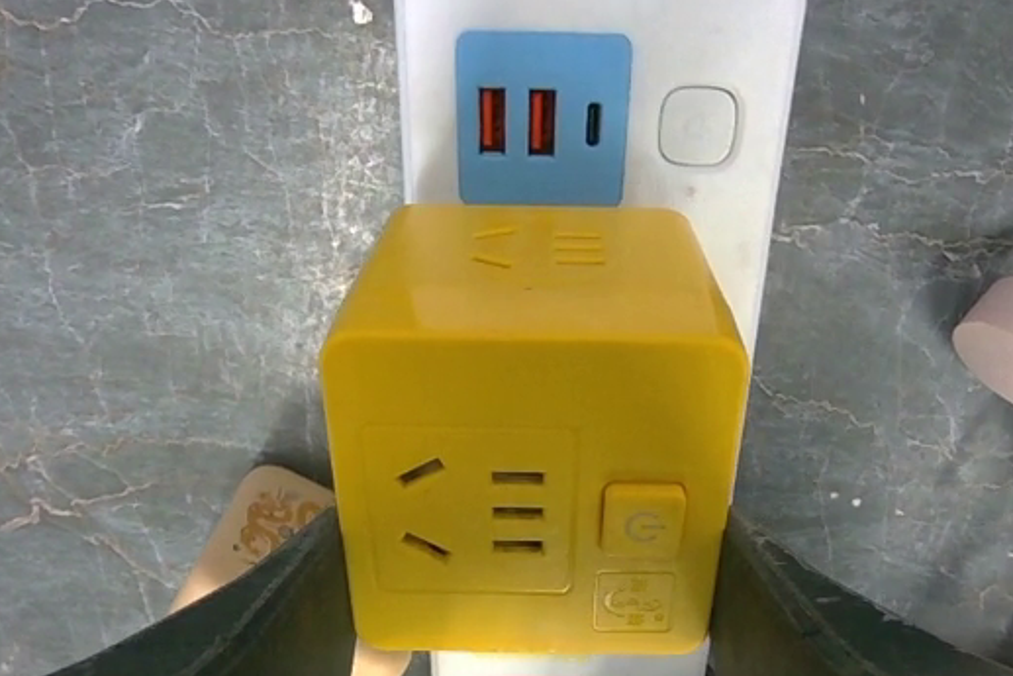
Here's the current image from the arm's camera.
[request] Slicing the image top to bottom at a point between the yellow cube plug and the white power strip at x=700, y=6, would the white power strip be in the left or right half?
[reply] right
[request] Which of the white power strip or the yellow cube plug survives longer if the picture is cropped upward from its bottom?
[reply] the white power strip
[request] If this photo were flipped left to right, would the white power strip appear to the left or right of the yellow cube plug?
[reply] left
